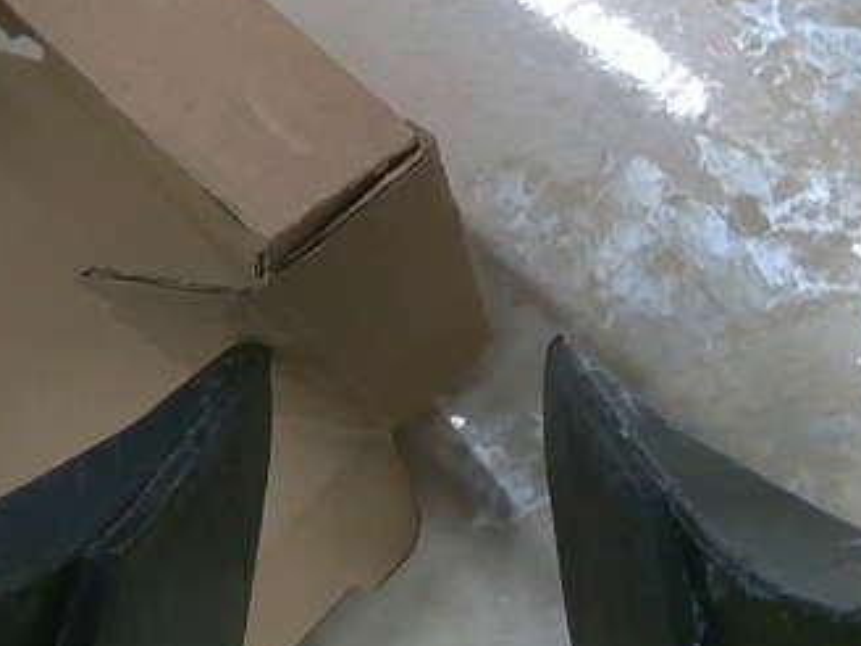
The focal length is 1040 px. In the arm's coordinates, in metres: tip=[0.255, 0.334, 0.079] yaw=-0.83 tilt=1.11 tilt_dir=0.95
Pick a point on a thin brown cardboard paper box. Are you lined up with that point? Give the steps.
Thin brown cardboard paper box: pixel (69, 224)
Going straight down, the gripper lands at: (521, 386)
Offset right in the image: about -0.099 m
Offset up in the image: about 0.036 m
Image right, in the arm's axes = (cos(yaw), sin(yaw)) = (cos(-0.83), sin(-0.83)) = (0.675, -0.738)
Image up, in the arm's axes = (-sin(yaw), cos(yaw)) = (0.738, 0.675)
Move = offset right * image right + offset up * image up = -0.099 * (0.675, -0.738) + 0.036 * (0.738, 0.675) = (-0.040, 0.097) m
New position = tip + move = (0.255, 0.334) + (-0.040, 0.097) = (0.215, 0.431) m
Length of the move = sqrt((-0.040)^2 + 0.097^2) = 0.105 m
Lined up (within 0.02 m)? 0.105 >= 0.02, so no
